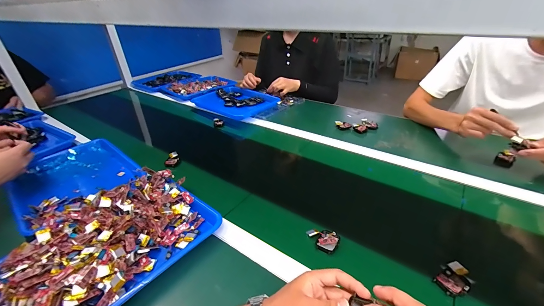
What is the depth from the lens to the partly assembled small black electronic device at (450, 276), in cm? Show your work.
Opposite edges: (440, 265), (468, 292)
Actual span across the line of sight ~ 6.0 cm
Span in pixels = sqrt((468 - 440)**2 + (292 - 265)**2) = 39 px
Focal length ~ 250 px
Depth = focal length * actual span / span in pixels = 250 * 6.0 / 39 = 38.5 cm
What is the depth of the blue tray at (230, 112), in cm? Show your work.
Opposite edges: (190, 101), (279, 98)
Actual span across the line of sight ~ 37.1 cm
Span in pixels = sqrt((279 - 190)**2 + (101 - 98)**2) = 89 px
Depth = focal length * actual span / span in pixels = 250 * 37.1 / 89 = 104.2 cm
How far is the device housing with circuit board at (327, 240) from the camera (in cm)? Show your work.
Opposite edges: (316, 242), (339, 242)
Actual span across the line of sight ~ 4.3 cm
Span in pixels = 339 - 316 = 23 px
Depth = focal length * actual span / span in pixels = 250 * 4.3 / 23 = 46.7 cm
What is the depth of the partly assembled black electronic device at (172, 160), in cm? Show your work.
Opposite edges: (173, 151), (173, 167)
Actual span across the line of sight ~ 4.8 cm
Span in pixels = 167 - 151 = 16 px
Depth = focal length * actual span / span in pixels = 250 * 4.8 / 16 = 75.0 cm
